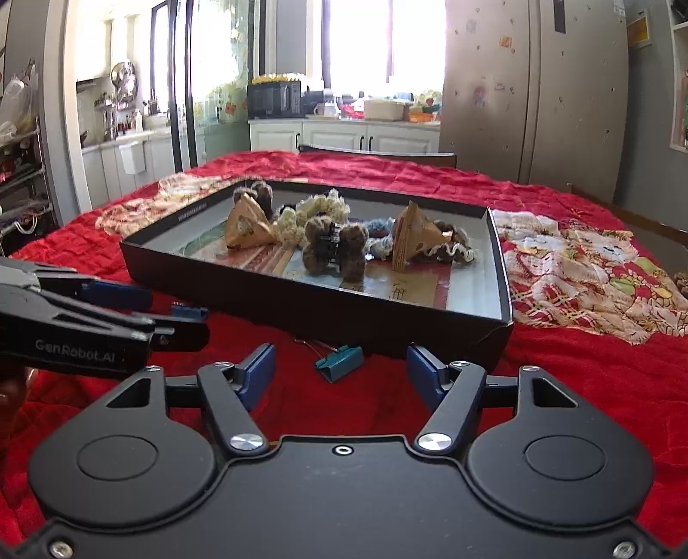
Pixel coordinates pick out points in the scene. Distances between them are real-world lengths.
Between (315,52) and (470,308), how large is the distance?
8.120 ft

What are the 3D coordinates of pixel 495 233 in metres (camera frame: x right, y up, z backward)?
(0.137, 0.033, -0.263)

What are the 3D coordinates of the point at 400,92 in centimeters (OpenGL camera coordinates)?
(38.8, 119.8, -189.4)

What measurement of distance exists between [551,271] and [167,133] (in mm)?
2705

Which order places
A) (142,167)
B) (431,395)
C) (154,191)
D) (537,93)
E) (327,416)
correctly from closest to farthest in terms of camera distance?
(431,395) → (327,416) → (154,191) → (537,93) → (142,167)

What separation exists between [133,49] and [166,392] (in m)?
4.484

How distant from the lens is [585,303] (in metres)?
0.229

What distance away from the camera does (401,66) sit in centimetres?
190.3

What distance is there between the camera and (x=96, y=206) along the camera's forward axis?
2.809 meters

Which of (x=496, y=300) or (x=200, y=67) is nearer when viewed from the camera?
(x=496, y=300)

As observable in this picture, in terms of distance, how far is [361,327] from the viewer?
0.601ft

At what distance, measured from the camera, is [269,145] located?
2.087 m

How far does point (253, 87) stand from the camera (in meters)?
1.959

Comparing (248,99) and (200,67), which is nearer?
(200,67)

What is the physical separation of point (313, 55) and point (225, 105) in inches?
30.05

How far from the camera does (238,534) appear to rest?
1.29 inches

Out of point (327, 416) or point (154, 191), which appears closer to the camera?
point (327, 416)

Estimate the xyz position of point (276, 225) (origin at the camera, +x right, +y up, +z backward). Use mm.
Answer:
(-63, 43, -300)

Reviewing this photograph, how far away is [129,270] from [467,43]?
1480 mm

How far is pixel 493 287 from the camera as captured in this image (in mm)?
218

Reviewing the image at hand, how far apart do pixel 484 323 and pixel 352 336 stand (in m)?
0.077

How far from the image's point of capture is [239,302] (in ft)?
0.692

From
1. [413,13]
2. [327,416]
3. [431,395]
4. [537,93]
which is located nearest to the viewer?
[431,395]
